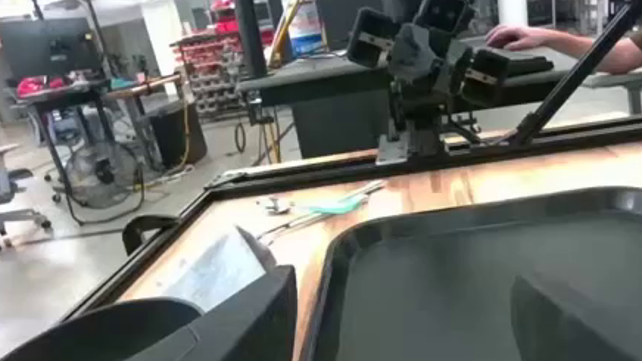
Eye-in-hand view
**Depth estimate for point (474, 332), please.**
0.359 meters

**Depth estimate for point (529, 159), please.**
0.682 meters

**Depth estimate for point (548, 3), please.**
4.134 meters

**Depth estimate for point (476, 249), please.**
0.474 meters

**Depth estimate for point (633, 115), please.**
0.712 meters

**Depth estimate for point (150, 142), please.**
3.996 meters

